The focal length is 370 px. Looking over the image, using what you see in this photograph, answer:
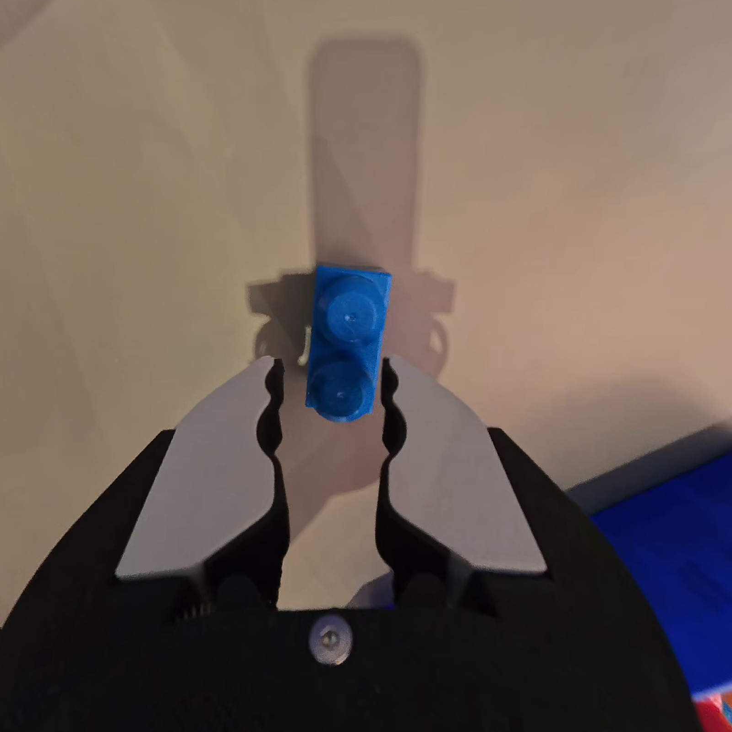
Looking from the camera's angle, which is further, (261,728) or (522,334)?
(522,334)

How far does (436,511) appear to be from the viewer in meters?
0.07

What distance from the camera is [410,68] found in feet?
0.54

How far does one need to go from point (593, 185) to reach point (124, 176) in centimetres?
21.8

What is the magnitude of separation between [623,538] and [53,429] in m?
0.34

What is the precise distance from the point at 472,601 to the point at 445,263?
0.519 feet

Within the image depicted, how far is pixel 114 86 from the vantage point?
0.515ft

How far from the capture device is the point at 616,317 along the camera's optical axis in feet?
0.68

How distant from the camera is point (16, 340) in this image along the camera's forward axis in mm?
184

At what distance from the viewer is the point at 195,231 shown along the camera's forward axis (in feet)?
0.58

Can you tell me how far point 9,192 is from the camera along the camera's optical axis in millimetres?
164

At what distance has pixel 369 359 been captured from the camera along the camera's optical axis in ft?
0.53

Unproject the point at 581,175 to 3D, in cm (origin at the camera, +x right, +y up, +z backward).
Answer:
(9.8, 8.7, -18.4)

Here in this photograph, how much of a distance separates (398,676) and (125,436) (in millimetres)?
218

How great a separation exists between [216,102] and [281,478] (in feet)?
0.56

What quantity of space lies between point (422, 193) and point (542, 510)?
152mm

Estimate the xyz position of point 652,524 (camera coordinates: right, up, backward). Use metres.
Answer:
(0.159, -0.090, -0.217)

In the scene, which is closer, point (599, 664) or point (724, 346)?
point (599, 664)

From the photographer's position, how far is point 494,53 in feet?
0.55

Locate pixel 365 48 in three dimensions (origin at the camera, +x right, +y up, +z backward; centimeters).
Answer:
(-0.2, 13.2, -16.2)
